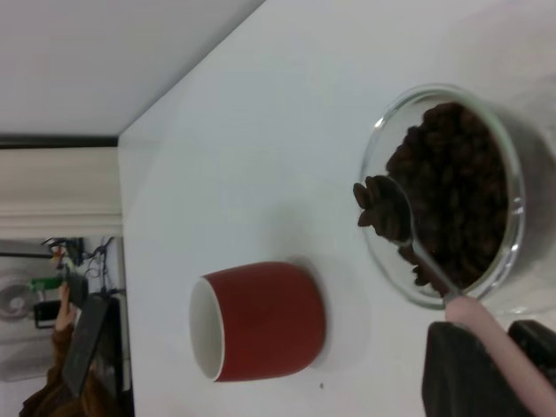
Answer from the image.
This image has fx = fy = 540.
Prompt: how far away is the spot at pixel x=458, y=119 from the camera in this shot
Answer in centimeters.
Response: Its depth is about 21.0 cm.

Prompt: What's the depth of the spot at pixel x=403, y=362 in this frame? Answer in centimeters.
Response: It's roughly 34.7 cm from the lens.

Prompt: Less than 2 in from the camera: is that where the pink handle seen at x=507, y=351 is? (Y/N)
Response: N

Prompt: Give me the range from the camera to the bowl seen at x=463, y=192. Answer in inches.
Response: About 8.3 in.

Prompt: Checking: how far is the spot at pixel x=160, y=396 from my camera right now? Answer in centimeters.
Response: Maybe 84.0 cm.

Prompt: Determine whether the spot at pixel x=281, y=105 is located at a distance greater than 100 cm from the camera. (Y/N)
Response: N

